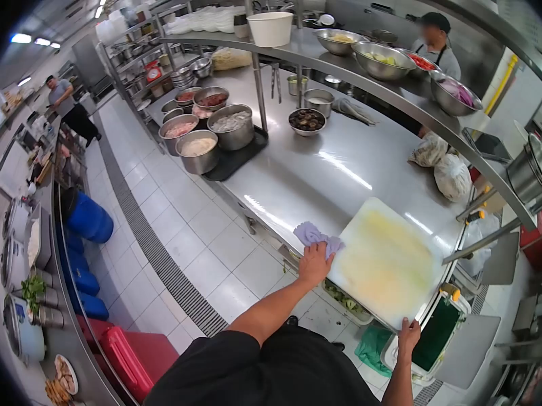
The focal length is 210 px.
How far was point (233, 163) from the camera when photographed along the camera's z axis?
0.889 metres

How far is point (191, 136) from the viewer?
2.836ft

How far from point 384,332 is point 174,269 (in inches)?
61.39

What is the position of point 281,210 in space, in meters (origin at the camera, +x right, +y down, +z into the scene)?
(0.039, 0.026, 0.770)

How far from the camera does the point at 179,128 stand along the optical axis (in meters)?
0.938

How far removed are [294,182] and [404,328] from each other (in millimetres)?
689

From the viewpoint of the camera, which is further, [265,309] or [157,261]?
[157,261]

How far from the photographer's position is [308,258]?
1.977 feet

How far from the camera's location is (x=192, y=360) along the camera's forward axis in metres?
0.207

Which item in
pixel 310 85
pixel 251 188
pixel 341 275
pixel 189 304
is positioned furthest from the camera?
pixel 189 304

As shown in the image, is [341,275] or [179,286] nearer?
[341,275]

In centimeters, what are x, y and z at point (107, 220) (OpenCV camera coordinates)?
(-163.7, 15.8, 160.1)

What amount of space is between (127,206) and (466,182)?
2.834 metres

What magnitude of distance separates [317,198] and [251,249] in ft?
3.091

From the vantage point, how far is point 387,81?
385mm

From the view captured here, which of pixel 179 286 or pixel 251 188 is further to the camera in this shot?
pixel 179 286

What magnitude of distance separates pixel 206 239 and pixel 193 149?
0.983m

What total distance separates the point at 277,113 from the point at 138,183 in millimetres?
1895

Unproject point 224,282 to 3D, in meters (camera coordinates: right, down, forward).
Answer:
(-0.354, 0.596, 1.464)

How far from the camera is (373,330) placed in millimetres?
753

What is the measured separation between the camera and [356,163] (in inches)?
36.85

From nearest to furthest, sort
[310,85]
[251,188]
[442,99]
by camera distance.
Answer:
1. [442,99]
2. [251,188]
3. [310,85]

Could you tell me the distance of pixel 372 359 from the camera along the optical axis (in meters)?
0.688
